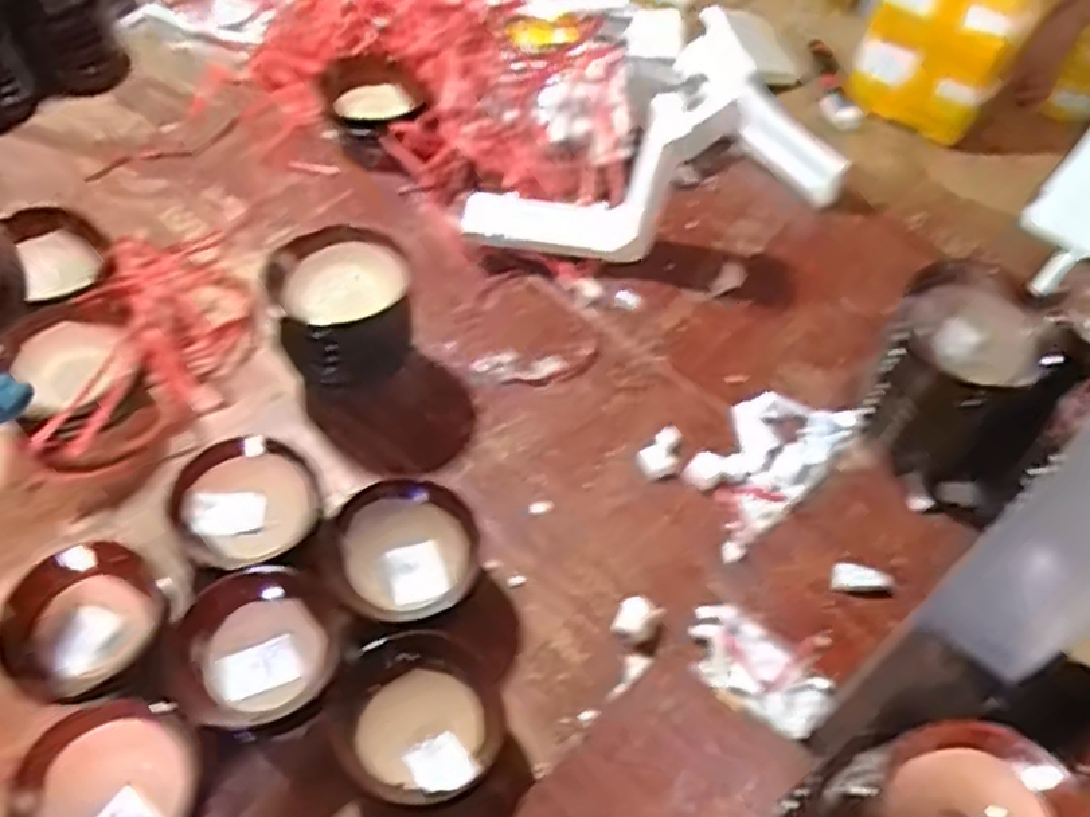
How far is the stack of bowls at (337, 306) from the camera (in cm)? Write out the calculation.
Opposite edges: (337, 226), (337, 387)
True size ≈ 19.4 cm
Size in the image = 387 − 226 = 161 px
Focal length ≈ 880 px
Distance from the camera = focal length × true size ÷ size in the image = 880 × 19.4 ÷ 161 = 106.0 cm
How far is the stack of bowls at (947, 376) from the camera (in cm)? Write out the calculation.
Opposite edges: (1009, 280), (870, 442)
True size ≈ 24.4 cm
Size in the image = √((1009 − 870)² + (442 − 280)²) = 213 px
Distance from the camera = focal length × true size ÷ size in the image = 880 × 24.4 ÷ 213 = 100.8 cm
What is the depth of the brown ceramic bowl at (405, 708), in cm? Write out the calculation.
Opposite edges: (325, 716), (506, 716)
True size ≈ 17.5 cm
Size in the image = 506 − 325 = 181 px
Distance from the camera = focal length × true size ÷ size in the image = 880 × 17.5 ÷ 181 = 85.1 cm
